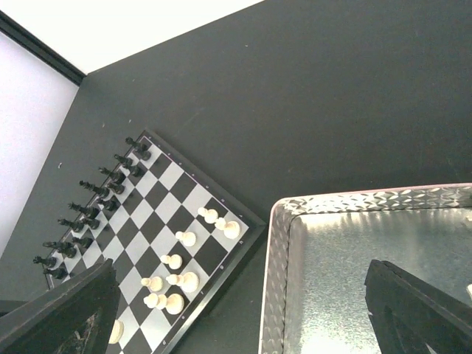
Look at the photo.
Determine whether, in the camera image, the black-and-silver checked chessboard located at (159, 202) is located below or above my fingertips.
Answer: Above.
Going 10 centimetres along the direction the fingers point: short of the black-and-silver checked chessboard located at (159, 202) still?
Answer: Yes.
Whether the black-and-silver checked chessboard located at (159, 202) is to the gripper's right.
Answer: No.
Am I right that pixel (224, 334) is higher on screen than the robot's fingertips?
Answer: No.
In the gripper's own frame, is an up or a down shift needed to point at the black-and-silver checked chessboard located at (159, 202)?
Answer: Down.
